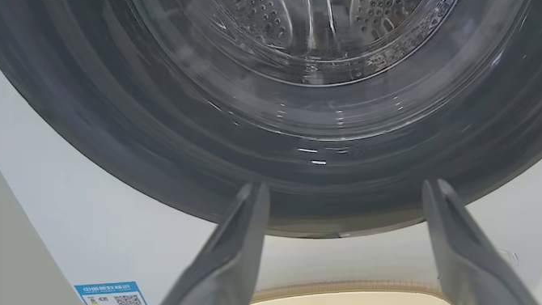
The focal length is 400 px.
**Question:** Along the viewing direction, how far away is pixel 373,255 (centimeters)?
**Answer:** 45.4 centimeters.

**Question:** In terms of depth, which comes first from the camera: pixel 115,200 or pixel 408,141?
**Answer:** Pixel 408,141.

**Question:** Pixel 178,177 from the black-rimmed washing machine door at 65,81, distance (centimeters)?
**Answer:** 10.9 centimeters.

**Question:** Pixel 178,177 closer than 20 centimeters to the lens?
**Answer:** No.

**Question:** Need the farther of the black-rimmed washing machine door at 65,81 and pixel 18,180 from the camera.
**Answer:** Pixel 18,180.

**Question:** If you measured straight from pixel 509,59 to pixel 482,188 with a ruler, what would you get (centimeters)?
**Answer:** 11.8 centimeters.

